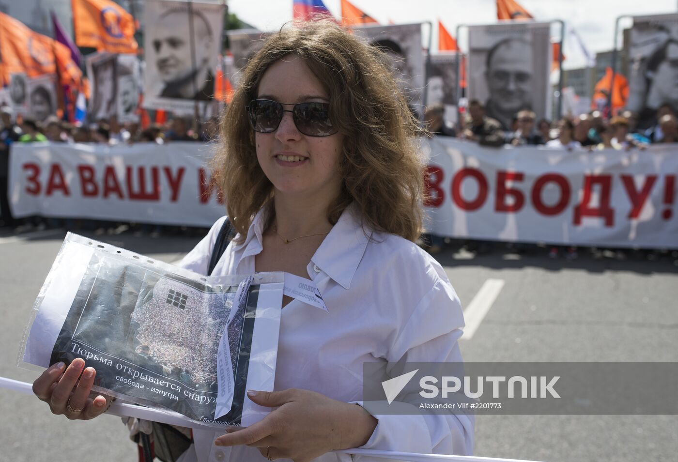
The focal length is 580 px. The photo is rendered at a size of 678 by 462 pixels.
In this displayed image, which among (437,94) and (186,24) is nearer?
(186,24)

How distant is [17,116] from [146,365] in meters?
18.1

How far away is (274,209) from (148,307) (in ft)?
1.90

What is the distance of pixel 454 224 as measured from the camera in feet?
27.6

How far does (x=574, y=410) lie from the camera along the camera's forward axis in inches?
136

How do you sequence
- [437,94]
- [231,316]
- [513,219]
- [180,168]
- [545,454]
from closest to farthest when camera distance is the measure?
[231,316]
[545,454]
[513,219]
[180,168]
[437,94]

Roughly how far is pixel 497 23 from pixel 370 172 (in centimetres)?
846

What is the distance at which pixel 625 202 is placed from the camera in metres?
7.79

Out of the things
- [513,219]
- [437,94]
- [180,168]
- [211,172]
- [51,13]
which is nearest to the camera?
[211,172]

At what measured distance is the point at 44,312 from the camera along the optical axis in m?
1.21

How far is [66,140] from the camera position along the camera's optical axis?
11609mm

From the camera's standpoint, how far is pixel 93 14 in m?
12.5

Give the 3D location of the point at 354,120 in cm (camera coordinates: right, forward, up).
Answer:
(4, 153, 29)

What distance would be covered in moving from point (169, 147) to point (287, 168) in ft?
28.6

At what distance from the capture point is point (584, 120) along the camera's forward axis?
8.73 metres

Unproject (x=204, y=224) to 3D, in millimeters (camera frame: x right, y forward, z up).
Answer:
(-2228, 9617, 108)

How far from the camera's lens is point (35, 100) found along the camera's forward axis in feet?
56.5

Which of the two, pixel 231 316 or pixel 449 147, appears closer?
pixel 231 316

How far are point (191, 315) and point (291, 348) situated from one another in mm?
245

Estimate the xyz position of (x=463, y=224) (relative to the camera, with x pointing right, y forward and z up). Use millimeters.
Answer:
(1790, 8359, 87)

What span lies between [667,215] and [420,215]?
7.25 meters

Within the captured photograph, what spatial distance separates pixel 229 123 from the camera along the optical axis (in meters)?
1.84
